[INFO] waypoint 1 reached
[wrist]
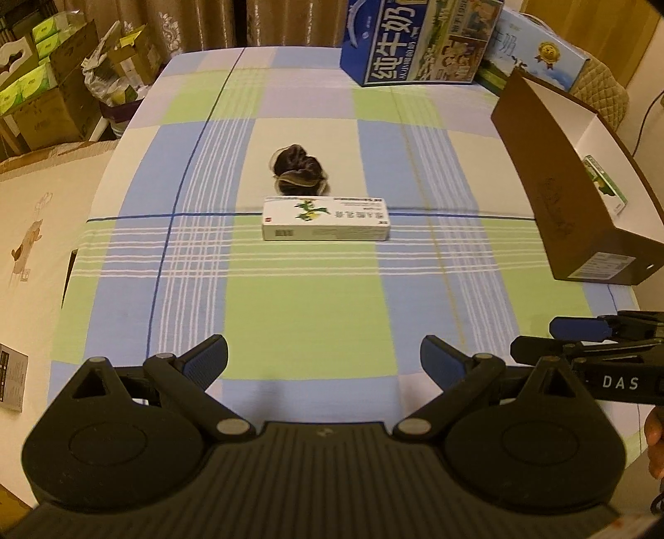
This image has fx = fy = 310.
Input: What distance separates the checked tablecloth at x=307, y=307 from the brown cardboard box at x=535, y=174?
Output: The real-world distance between the checked tablecloth at x=307, y=307 and the brown cardboard box at x=535, y=174 is approximately 36.9 cm.
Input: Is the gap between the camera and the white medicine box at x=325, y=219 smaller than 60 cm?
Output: yes
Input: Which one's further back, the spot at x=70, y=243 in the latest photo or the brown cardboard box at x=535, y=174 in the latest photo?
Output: As for the spot at x=70, y=243 in the latest photo and the brown cardboard box at x=535, y=174 in the latest photo, the farther away is the spot at x=70, y=243 in the latest photo.
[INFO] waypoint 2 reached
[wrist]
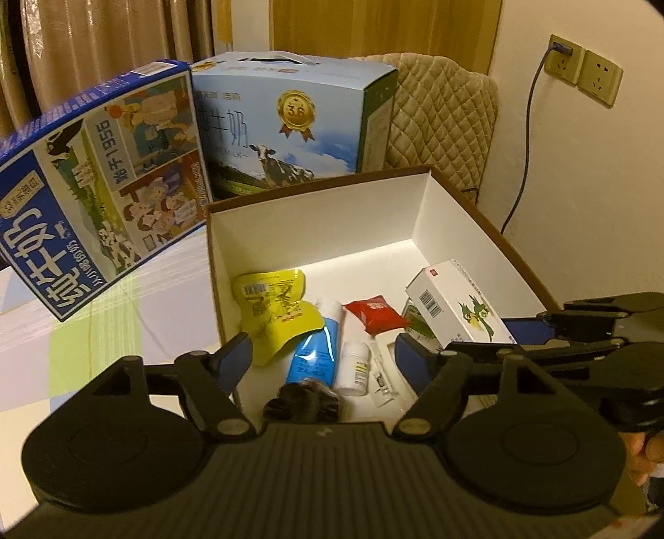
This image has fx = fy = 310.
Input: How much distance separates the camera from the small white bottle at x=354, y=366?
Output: The small white bottle at x=354, y=366 lies at roughly 26.4 cm from the camera.
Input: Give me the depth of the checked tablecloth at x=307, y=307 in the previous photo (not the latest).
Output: The distance between the lens and the checked tablecloth at x=307, y=307 in the previous photo (not the latest) is 27.7 cm.
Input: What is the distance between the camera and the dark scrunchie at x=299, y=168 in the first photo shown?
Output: Looking through the camera, the dark scrunchie at x=299, y=168 in the first photo shown is about 32.4 cm away.
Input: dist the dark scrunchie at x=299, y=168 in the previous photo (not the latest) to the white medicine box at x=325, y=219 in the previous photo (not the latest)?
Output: Taking depth into account, the dark scrunchie at x=299, y=168 in the previous photo (not the latest) and the white medicine box at x=325, y=219 in the previous photo (not the latest) are 7.1 cm apart.
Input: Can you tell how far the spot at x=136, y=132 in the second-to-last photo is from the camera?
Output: The estimated depth of the spot at x=136, y=132 in the second-to-last photo from the camera is 37.5 cm.
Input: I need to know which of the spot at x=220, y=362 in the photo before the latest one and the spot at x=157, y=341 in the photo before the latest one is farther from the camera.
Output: Of the spot at x=220, y=362 in the photo before the latest one and the spot at x=157, y=341 in the photo before the latest one, the more distant from the viewpoint is the spot at x=157, y=341 in the photo before the latest one.
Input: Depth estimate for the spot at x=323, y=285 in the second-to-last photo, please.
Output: From where the picture was taken, the spot at x=323, y=285 in the second-to-last photo is about 28.9 cm away.
